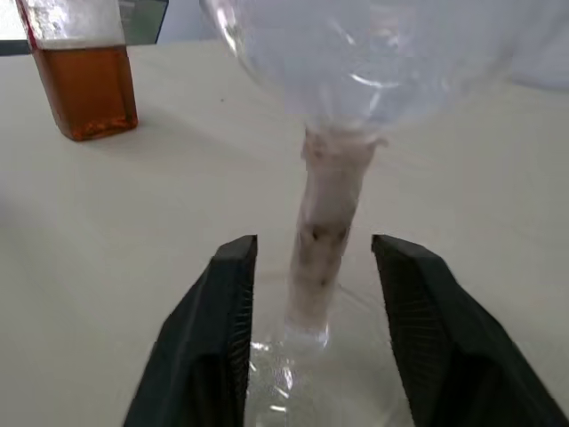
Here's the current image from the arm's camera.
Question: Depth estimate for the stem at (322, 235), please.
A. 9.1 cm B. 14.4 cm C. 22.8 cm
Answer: A.

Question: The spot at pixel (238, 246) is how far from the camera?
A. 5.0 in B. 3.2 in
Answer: B.

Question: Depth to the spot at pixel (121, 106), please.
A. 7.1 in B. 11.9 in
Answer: B.

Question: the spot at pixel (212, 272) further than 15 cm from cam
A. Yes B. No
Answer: B.

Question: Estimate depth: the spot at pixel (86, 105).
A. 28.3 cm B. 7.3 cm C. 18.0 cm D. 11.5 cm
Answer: A.

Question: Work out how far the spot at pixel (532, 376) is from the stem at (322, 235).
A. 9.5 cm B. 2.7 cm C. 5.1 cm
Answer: C.

